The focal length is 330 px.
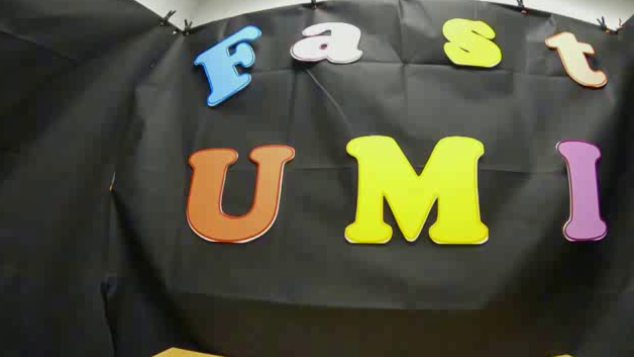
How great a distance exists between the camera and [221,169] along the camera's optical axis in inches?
31.02

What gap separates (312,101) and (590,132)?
2.553ft

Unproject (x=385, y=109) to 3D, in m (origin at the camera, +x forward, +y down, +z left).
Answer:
(0.771, -0.197, -0.162)

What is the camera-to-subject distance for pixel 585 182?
0.615 metres

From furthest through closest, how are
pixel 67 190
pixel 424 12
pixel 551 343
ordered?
pixel 424 12 → pixel 67 190 → pixel 551 343

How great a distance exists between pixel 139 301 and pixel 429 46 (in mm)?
1111

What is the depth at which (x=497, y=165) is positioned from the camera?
27.37 inches

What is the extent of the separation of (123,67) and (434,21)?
951mm

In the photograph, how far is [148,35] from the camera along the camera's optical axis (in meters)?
0.911

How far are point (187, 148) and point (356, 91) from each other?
1.556ft

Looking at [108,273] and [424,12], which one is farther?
[424,12]

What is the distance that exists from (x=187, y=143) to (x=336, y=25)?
1.935 feet

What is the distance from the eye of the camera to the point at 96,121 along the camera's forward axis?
2.444 feet

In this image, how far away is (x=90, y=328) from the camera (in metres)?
0.590

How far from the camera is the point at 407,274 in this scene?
0.640 m

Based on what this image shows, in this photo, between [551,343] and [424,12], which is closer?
[551,343]

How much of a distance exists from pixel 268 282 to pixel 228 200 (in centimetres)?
24.2

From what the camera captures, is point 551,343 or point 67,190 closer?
point 551,343

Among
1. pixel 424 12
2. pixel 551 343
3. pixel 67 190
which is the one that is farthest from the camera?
pixel 424 12

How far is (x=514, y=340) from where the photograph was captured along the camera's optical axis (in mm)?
560

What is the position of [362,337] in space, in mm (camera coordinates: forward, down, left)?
(609, 383, -97)

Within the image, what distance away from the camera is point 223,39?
3.152 ft

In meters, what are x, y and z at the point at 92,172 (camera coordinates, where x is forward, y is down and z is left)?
(0.717, -0.056, 0.597)
